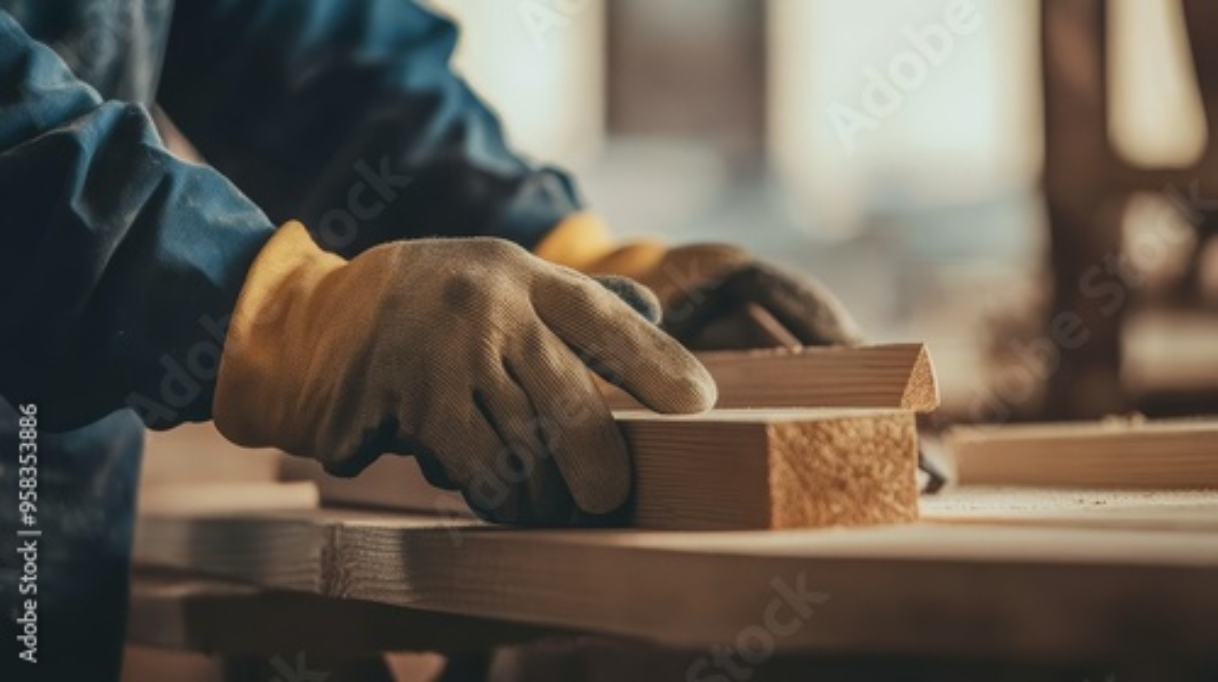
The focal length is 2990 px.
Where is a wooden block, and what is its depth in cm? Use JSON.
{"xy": [722, 468], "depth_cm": 124.0}
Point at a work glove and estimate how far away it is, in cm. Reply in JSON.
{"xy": [447, 369], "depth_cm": 123.3}
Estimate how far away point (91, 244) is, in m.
1.31
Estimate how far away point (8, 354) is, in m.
1.34
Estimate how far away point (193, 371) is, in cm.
131.7
